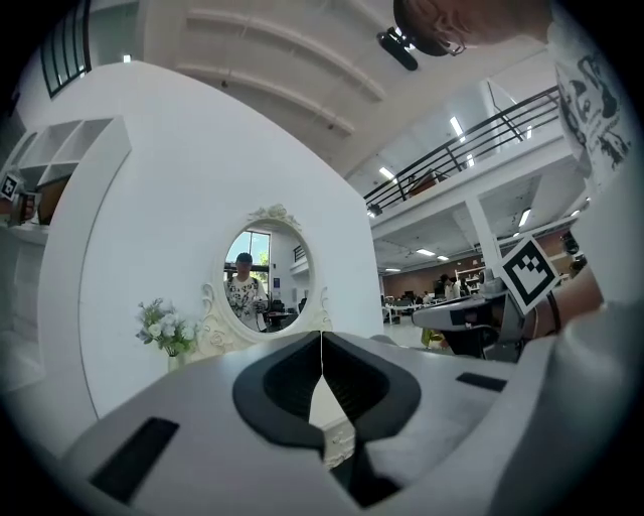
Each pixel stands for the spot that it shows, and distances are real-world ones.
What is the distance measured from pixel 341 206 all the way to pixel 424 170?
3.270 metres

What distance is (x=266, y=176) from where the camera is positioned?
0.816m

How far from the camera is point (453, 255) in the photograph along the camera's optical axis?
228.25 inches

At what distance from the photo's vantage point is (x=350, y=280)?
3.399ft

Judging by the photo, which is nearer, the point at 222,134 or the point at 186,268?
the point at 186,268

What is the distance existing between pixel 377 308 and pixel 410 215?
8.138 ft

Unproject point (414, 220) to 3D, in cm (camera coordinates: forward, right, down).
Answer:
(275.4, 183.8, -75.7)

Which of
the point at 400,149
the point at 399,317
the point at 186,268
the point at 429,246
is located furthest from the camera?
the point at 399,317

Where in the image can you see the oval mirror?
[267,280]

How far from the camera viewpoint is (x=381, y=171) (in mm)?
4508

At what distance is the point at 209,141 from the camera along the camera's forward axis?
2.103ft

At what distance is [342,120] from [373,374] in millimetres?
5337

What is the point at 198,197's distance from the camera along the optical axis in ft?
1.880

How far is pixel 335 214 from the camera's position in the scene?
111.5 centimetres

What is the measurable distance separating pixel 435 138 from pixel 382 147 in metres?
1.642

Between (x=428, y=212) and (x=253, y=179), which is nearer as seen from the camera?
(x=253, y=179)

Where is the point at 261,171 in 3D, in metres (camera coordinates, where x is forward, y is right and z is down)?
(0.804, -0.365, -0.513)

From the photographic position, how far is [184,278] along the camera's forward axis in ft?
1.584
